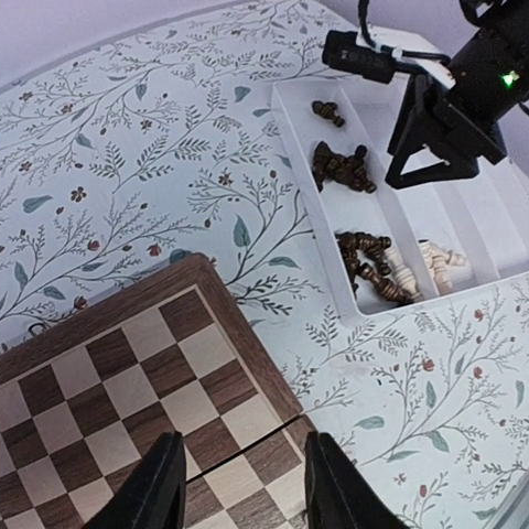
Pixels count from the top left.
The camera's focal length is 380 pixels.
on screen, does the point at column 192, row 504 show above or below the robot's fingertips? below
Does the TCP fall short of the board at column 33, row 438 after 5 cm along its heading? yes
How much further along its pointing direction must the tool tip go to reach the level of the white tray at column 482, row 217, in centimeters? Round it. 29 cm
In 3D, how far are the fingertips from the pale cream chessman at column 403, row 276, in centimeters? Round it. 26 cm
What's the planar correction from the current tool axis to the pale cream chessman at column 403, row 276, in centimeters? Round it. right by 14 cm, then down by 6 cm
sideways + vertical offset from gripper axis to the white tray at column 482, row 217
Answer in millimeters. right by 264 mm, then down by 27 mm
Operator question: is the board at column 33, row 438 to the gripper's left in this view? yes
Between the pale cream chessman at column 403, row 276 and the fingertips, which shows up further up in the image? the pale cream chessman at column 403, row 276
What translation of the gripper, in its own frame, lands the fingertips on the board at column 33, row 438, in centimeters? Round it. left by 15 cm, then down by 12 cm, then forward by 8 cm
